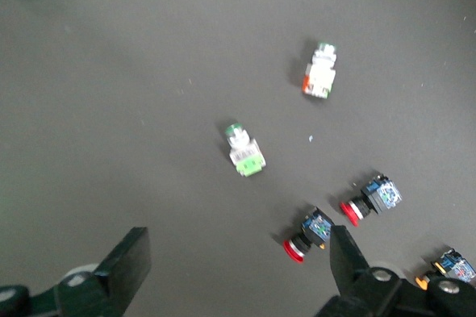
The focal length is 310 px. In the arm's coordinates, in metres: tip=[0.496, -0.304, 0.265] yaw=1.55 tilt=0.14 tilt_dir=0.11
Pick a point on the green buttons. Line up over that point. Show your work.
Green buttons: at (244, 151)
Going straight down, the gripper lands at: (249, 134)
Offset right in the picture ≈ -0.007 m
Offset up in the picture ≈ -0.019 m
Picture right, in the arm's axes = (cos(yaw), sin(yaw)) = (cos(1.55), sin(1.55)) = (0.021, 1.000)
Picture up, in the arm's axes = (-sin(yaw), cos(yaw)) = (-1.000, 0.021)
Move = offset right × picture right + offset up × picture up = -0.007 × (0.021, 1.000) + (-0.019) × (-1.000, 0.021) = (0.019, -0.007) m
Goal = tip + move = (0.496, -0.304) + (0.019, -0.007) = (0.515, -0.311) m
Distance to move = √(0.019² + (-0.007)²) = 0.02025 m
Already lined up (within 0.02 m)? 0.02025 ≥ 0.02, so no
